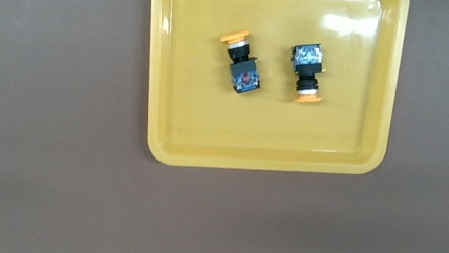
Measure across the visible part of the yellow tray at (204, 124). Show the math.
Physical size ≈ 33.7 cm
Opposite edges: (150, 62), (397, 75)
Size in the image = √((397 − 150)² + (75 − 62)²) = 247 px
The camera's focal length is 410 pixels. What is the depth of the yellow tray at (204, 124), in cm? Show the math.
Distance from the camera = focal length × physical size ÷ size in the image = 410 × 33.7 ÷ 247 = 55.9 cm
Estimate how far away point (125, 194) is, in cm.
61.1
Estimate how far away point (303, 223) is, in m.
0.618
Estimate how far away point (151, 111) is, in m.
0.564
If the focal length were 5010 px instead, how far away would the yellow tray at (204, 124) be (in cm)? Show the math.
Distance from the camera = focal length × physical size ÷ size in the image = 5010 × 33.7 ÷ 247 = 683.6 cm
